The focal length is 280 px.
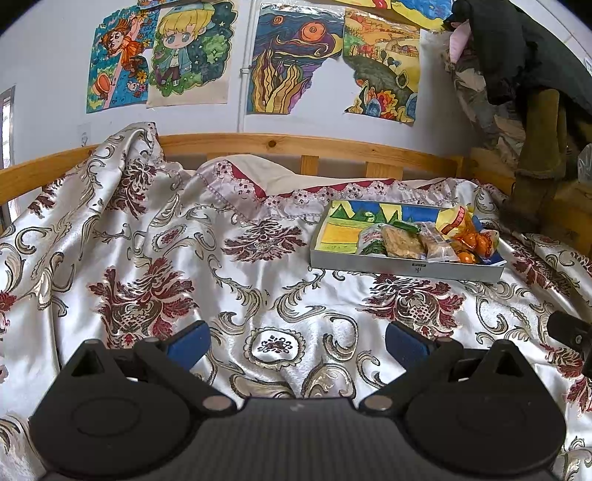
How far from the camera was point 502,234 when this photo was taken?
492 mm

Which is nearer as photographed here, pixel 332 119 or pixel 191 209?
pixel 191 209

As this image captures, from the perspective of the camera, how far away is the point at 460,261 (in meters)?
0.407

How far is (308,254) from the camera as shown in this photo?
49.8 cm

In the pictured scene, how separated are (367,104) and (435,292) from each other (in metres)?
0.636

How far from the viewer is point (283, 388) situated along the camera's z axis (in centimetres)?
22.6

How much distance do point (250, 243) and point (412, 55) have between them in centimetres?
78.8

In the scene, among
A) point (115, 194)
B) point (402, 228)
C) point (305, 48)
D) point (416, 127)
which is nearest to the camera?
point (115, 194)

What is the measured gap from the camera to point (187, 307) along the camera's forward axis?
26.7 centimetres

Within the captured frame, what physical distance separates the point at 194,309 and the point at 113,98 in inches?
31.98

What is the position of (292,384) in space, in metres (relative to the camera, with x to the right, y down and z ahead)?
(-0.006, 0.109, 0.218)

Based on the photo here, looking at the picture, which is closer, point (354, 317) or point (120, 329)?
point (120, 329)

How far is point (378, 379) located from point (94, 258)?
378 millimetres

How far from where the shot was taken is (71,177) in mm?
356

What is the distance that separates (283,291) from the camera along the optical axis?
1.296 feet

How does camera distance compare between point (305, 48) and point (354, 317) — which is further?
point (305, 48)

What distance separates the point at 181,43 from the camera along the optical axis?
0.577 meters

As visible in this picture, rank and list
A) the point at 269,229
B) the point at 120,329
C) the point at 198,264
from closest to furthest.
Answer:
1. the point at 120,329
2. the point at 198,264
3. the point at 269,229

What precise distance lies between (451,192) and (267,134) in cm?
52.6

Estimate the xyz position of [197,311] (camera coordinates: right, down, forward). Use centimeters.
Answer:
(-10.5, 5.7, 27.0)

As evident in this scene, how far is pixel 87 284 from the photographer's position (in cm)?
24.6

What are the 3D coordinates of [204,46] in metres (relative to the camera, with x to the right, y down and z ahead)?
(-0.278, -0.619, 0.595)

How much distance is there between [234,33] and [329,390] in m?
0.883
